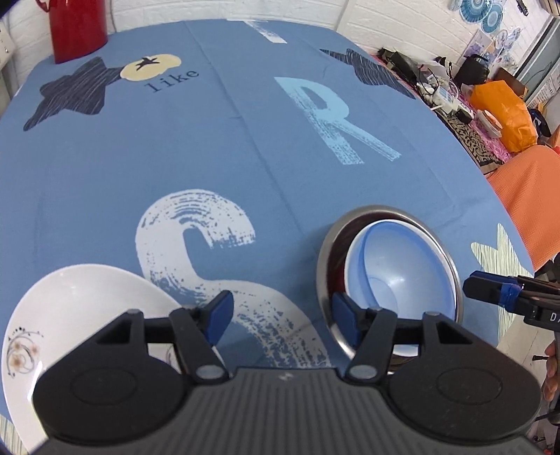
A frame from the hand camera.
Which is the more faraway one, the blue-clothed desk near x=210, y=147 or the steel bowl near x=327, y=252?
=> The blue-clothed desk
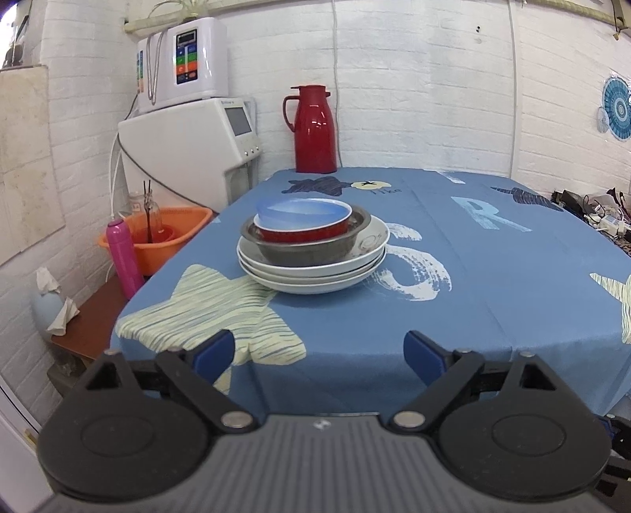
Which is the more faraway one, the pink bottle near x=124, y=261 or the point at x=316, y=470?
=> The pink bottle near x=124, y=261
